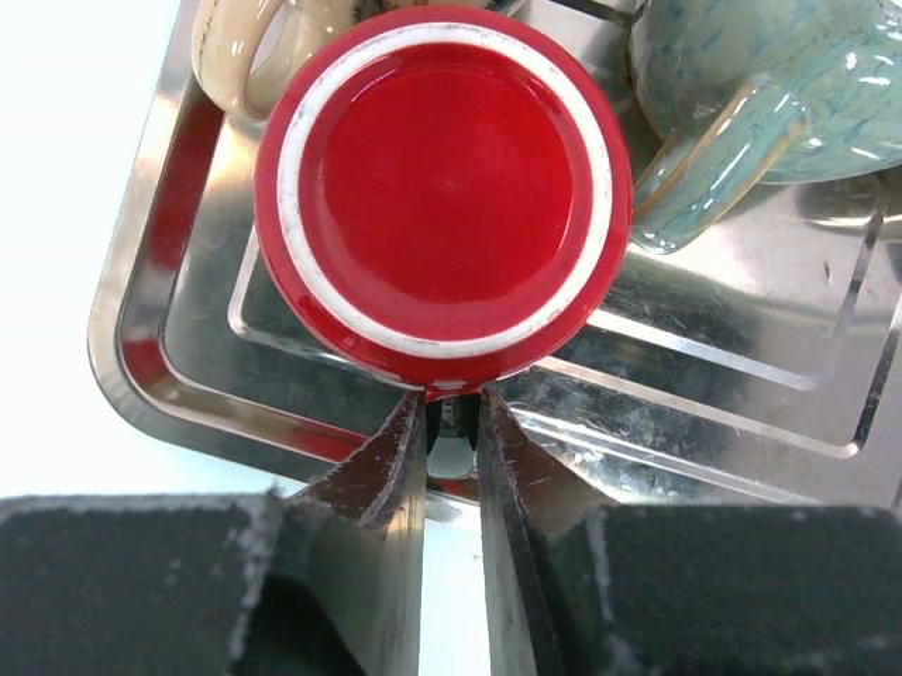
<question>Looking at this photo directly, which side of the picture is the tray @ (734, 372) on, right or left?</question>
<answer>right</answer>
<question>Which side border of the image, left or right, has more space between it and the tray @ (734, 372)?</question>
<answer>left</answer>
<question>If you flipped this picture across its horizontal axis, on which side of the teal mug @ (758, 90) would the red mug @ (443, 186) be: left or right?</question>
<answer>left</answer>
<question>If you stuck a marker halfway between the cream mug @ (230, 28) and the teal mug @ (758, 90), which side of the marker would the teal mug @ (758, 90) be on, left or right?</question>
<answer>right</answer>
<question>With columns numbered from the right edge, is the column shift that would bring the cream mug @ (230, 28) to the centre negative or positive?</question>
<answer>negative</answer>
